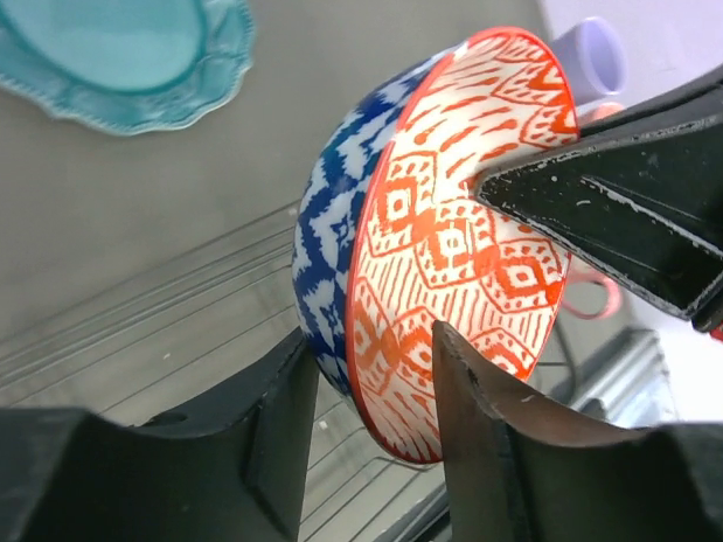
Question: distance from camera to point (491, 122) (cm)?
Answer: 14.6

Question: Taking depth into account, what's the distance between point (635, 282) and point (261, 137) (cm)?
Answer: 32.6

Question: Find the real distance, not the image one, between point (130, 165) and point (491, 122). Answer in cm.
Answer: 28.3

